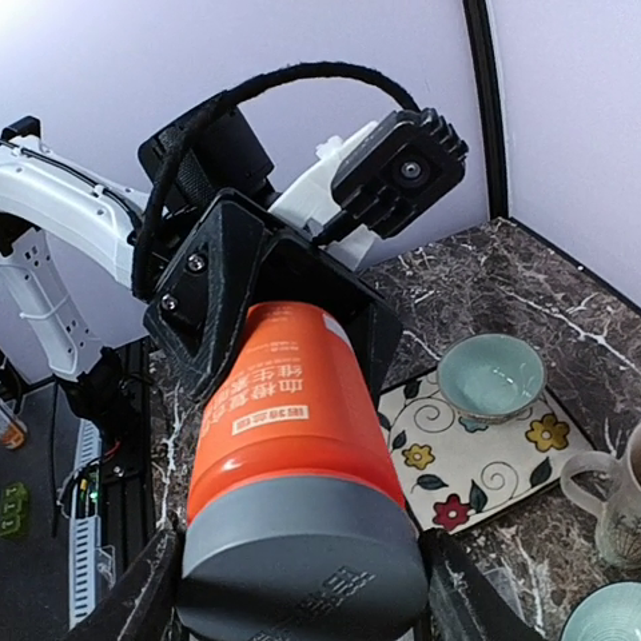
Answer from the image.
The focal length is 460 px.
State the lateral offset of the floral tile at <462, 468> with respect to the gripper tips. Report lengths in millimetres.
170 millimetres to the right
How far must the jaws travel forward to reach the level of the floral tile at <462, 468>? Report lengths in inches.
about 10.8 inches
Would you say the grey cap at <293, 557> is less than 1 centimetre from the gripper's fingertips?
no
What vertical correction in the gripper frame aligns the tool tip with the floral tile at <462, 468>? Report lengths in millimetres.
244 millimetres down
